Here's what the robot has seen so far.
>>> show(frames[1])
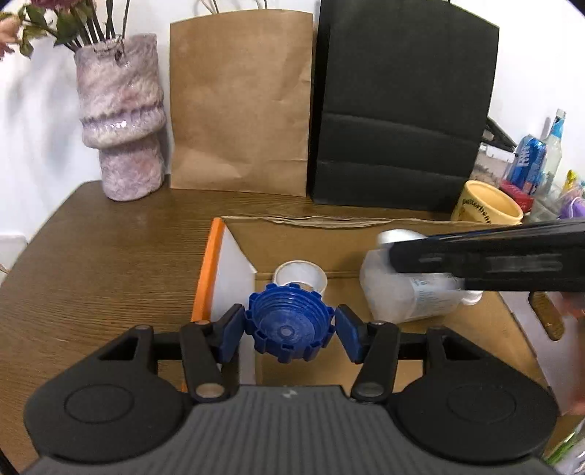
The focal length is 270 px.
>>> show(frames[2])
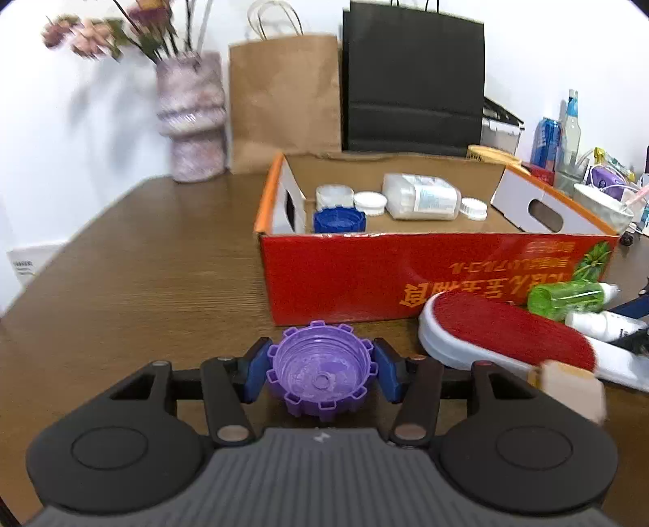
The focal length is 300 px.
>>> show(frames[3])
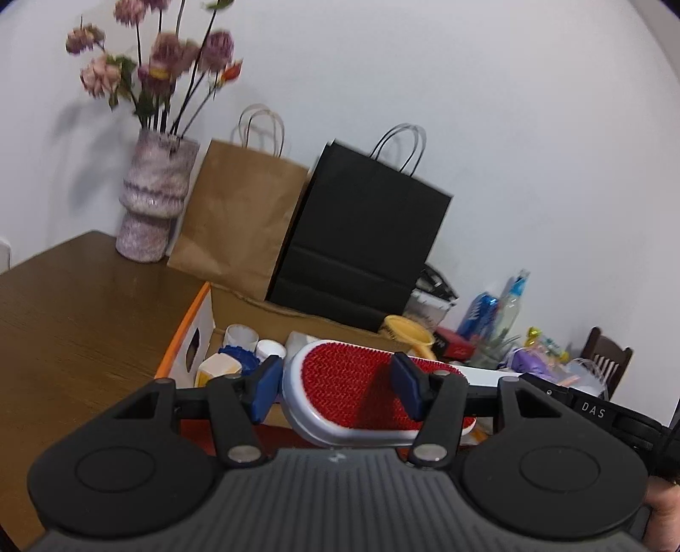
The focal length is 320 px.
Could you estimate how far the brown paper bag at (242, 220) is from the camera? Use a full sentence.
By my estimate, the brown paper bag at (242, 220) is 56.4 cm from the camera.

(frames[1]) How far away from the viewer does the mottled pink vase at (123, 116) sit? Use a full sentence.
Relative to the camera, the mottled pink vase at (123, 116) sits at a depth of 27.6 cm.

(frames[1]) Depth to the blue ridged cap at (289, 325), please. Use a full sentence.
The camera sees the blue ridged cap at (289, 325) at a depth of 14.5 cm.

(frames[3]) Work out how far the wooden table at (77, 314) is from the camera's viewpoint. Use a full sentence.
The distance from the camera to the wooden table at (77, 314) is 30.4 cm.

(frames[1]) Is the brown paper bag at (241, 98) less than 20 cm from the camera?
No.

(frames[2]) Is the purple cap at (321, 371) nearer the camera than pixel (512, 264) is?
Yes.

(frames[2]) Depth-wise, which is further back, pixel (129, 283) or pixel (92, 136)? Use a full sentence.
Of pixel (129, 283) and pixel (92, 136), the one farther from the camera is pixel (92, 136).

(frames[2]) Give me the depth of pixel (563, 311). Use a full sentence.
Pixel (563, 311) is at a depth of 17.8 cm.

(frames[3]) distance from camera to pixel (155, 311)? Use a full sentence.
The camera is separated from pixel (155, 311) by 40.4 cm.

